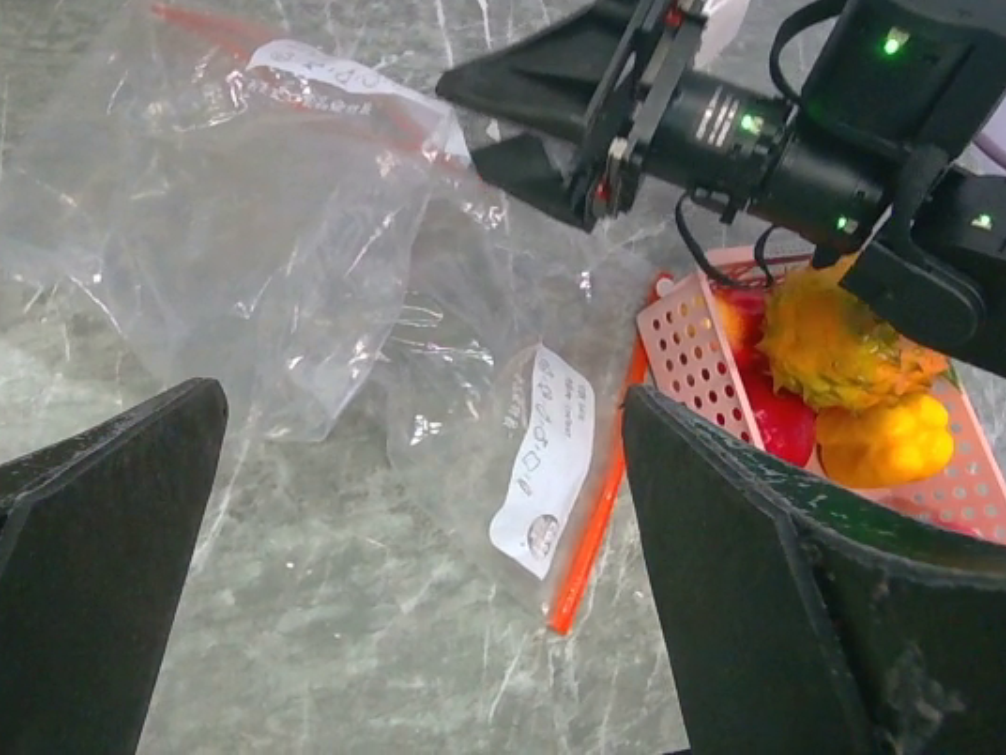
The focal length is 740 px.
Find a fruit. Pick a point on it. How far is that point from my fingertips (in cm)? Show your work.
Where the fingertips would meet: pixel (456, 402), depth ≈ 14.9 cm
Fruit: pixel (834, 352), depth ≈ 41.2 cm
Ahead = object depth − fingertip depth = 41.2 − 14.9 = 26.3 cm
Right of the fingertips ≈ 21.5 cm
Down from the fingertips ≈ 0.5 cm
Straight-line distance = √(ahead² + right² + down²) = √(26.3² + 21.5² + 0.5²) = 34.0 cm
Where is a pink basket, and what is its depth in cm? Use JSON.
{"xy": [691, 361], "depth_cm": 47.9}
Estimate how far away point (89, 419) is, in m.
0.377
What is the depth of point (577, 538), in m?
0.455
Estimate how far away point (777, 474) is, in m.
0.095
